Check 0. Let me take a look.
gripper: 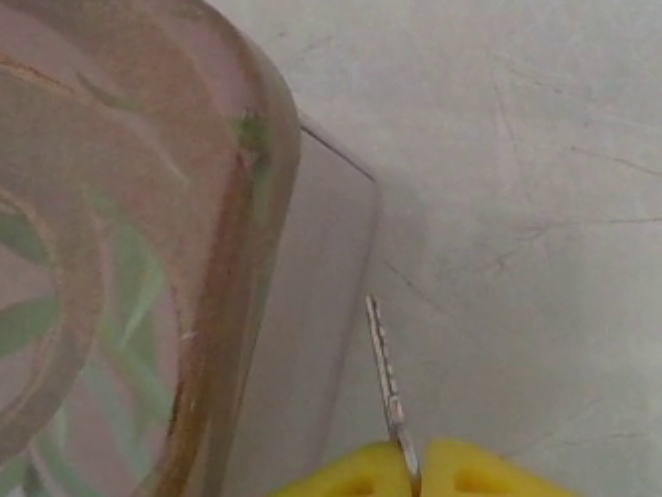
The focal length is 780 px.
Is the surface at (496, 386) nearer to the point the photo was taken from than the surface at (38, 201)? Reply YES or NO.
NO.
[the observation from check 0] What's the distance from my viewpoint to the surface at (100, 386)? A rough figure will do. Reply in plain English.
Estimated at 8 centimeters.
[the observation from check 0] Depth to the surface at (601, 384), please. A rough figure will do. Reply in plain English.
14 centimeters.
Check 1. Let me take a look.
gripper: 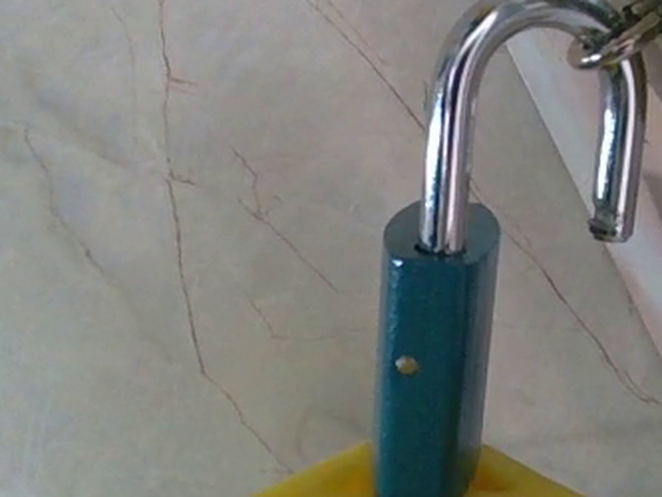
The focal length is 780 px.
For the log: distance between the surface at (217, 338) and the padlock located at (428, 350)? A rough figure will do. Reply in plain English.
6 centimeters
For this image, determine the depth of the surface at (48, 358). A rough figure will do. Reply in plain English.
It's 12 centimeters away.
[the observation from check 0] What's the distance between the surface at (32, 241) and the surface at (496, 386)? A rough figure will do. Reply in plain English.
I get 10 centimeters.
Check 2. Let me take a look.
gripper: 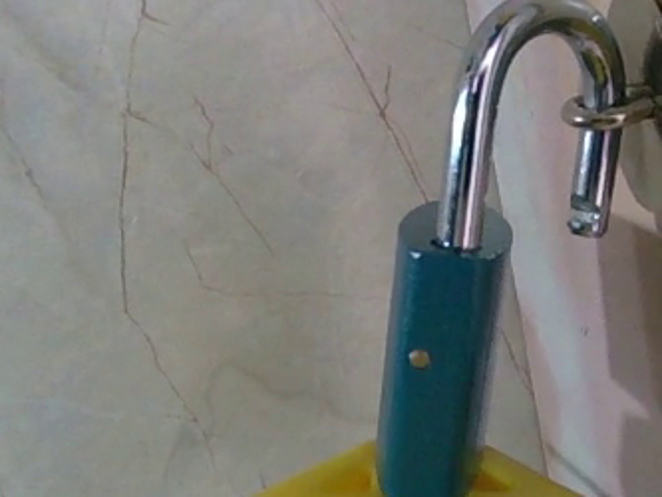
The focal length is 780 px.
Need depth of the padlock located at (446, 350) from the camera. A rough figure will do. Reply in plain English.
The depth is 7 centimeters.
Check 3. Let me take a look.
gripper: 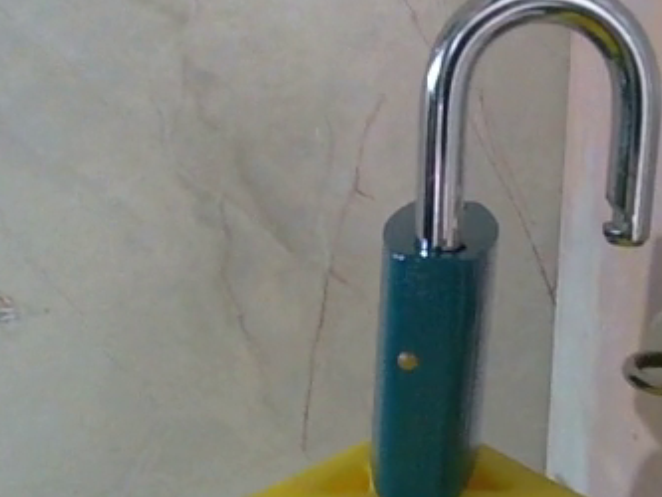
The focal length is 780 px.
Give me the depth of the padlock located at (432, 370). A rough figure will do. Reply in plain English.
Maybe 7 centimeters.
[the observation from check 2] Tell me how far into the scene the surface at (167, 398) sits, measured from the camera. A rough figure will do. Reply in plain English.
Approximately 13 centimeters.
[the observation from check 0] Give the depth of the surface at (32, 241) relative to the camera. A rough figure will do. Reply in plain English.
Approximately 8 centimeters.
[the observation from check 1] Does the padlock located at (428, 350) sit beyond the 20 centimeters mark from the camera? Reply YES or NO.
NO.
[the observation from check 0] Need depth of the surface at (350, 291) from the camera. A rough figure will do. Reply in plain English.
I'd estimate 15 centimeters.
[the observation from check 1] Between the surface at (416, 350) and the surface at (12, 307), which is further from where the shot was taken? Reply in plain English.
The surface at (12, 307) is further away.
